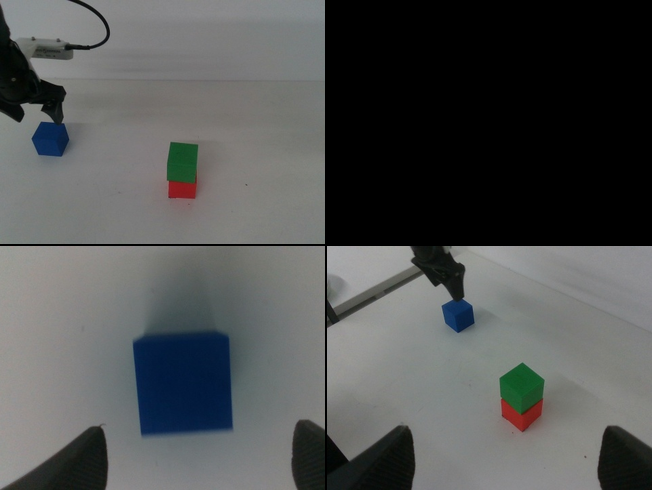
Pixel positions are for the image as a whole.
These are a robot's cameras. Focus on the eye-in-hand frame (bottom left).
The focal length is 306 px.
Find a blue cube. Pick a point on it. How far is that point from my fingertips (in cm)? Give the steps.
Where the fingertips would meet: at (198, 448), depth ≈ 11.9 cm
Blue cube: at (183, 383), depth ≈ 16.3 cm
Forward = object depth - fingertip depth = 16.3 - 11.9 = 4.4 cm
Right of the fingertips ≈ -0.7 cm
Down from the fingertips ≈ -2.3 cm
Straight-line distance = sqrt(forward^2 + right^2 + down^2) = sqrt(4.4^2 + (-0.7)^2 + (-2.3)^2) = 5.0 cm
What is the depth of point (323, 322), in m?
0.210
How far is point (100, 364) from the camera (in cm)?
21.0
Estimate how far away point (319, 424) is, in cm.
22.4
